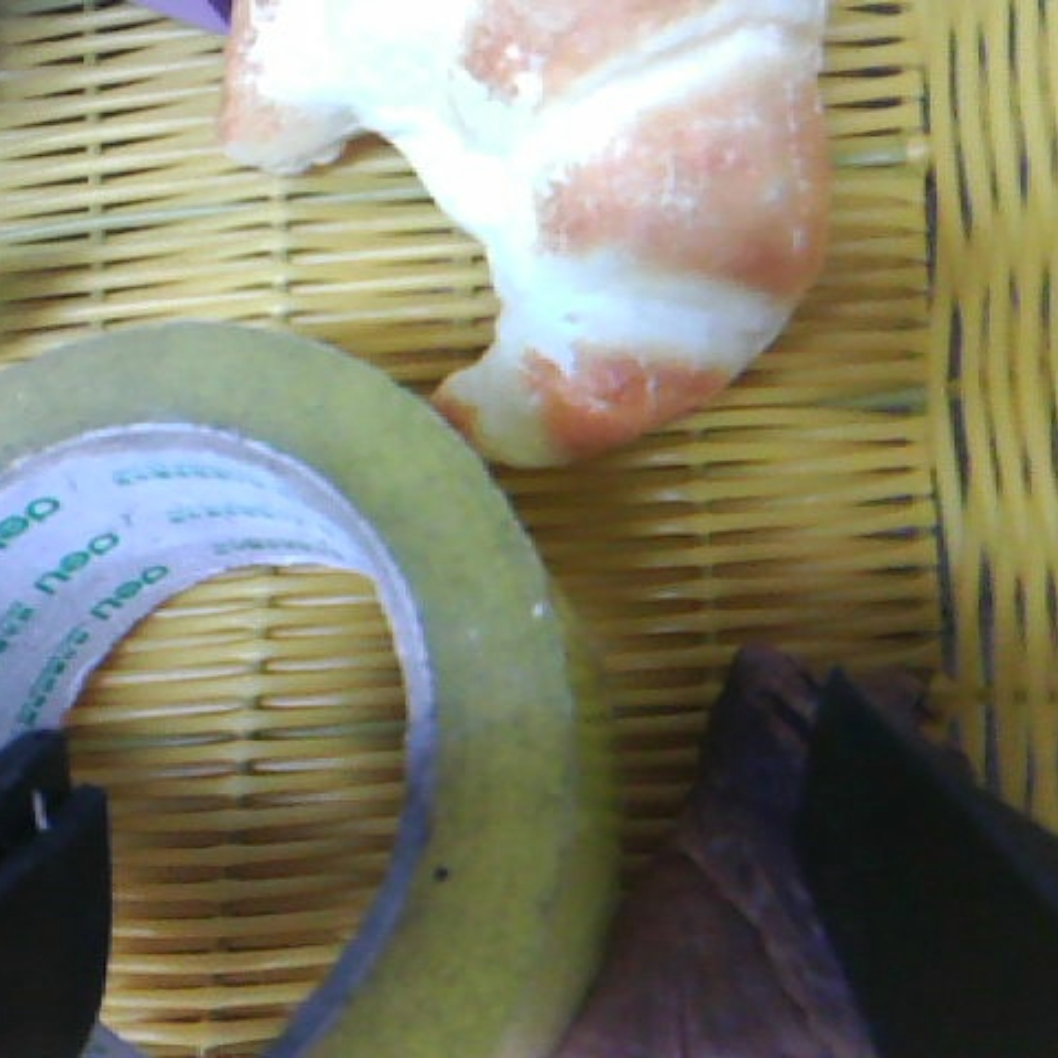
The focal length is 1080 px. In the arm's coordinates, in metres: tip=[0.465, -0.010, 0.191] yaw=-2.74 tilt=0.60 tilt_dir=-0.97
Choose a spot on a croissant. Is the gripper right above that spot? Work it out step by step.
Croissant: pixel (563, 177)
Where the gripper would land: (450, 801)
Offset right in the picture ≈ 0.016 m
Offset up in the picture ≈ 0.083 m
Picture right, in the arm's axes = (cos(yaw), sin(yaw)) = (cos(-2.74), sin(-2.74)) = (-0.920, -0.391)
Picture up, in the arm's axes = (-sin(yaw), cos(yaw)) = (0.391, -0.920)
Move = offset right × picture right + offset up × picture up = 0.016 × (-0.920, -0.391) + 0.083 × (0.391, -0.920) = (0.018, -0.083) m
New position = tip + move = (0.465, -0.010) + (0.018, -0.083) = (0.483, -0.093) m
Length of the move = √(0.018² + (-0.083)²) = 0.085 m
Lined up (within 0.02 m)? 0.085 ≥ 0.02, so no
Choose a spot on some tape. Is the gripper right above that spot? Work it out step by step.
Tape: pixel (142, 706)
Where the gripper would land: (450, 801)
Offset right in the picture ≈ -0.061 m
Offset up in the picture ≈ 0.014 m
Picture right, in the arm's axes = (cos(yaw), sin(yaw)) = (cos(-2.74), sin(-2.74)) = (-0.920, -0.391)
Picture up, in the arm's axes = (-sin(yaw), cos(yaw)) = (0.391, -0.920)
Move = offset right × picture right + offset up × picture up = -0.061 × (-0.920, -0.391) + 0.014 × (0.391, -0.920) = (0.062, 0.011) m
New position = tip + move = (0.465, -0.010) + (0.062, 0.011) = (0.527, 0.001) m
Length of the move = √(0.062² + 0.011²) = 0.063 m
Lined up (within 0.02 m)? 0.063 ≥ 0.02, so no
